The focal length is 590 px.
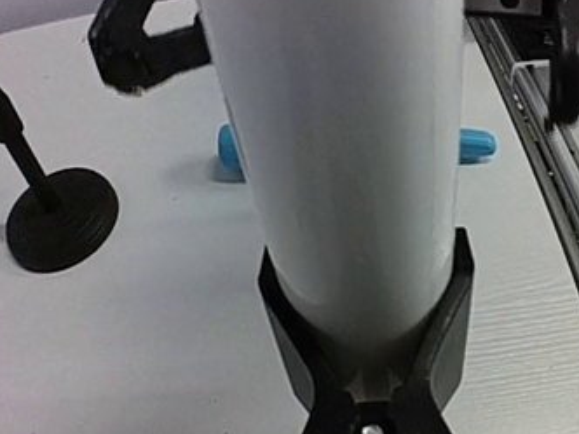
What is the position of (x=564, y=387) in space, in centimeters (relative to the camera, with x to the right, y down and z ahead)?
(18.1, 11.5, 35.6)

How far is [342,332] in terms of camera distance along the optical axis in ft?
0.370

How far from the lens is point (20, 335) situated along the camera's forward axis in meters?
0.445

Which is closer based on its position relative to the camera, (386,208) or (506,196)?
(386,208)

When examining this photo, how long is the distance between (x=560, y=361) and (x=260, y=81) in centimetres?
36.6

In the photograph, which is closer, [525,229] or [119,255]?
[525,229]

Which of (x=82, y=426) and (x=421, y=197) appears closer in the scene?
(x=421, y=197)

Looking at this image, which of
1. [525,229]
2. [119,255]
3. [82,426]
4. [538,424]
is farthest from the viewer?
[119,255]

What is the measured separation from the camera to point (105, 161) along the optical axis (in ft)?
1.838

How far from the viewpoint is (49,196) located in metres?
0.492

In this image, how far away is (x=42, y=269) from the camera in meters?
0.480

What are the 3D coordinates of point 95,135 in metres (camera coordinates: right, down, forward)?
(-0.201, -0.083, 0.588)

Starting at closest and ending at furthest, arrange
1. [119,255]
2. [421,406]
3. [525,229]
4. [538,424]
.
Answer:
[421,406] < [538,424] < [525,229] < [119,255]

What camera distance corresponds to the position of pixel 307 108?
3.04 inches

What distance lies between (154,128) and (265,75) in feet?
1.726

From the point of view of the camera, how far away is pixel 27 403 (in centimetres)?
40.4

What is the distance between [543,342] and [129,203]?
360 millimetres

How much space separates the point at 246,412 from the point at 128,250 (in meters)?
0.179

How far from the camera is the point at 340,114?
0.253 ft

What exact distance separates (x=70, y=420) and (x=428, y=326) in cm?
35.6

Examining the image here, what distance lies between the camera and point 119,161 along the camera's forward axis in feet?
1.828

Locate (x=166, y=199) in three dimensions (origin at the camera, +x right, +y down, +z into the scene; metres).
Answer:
(-0.108, -0.015, 0.515)
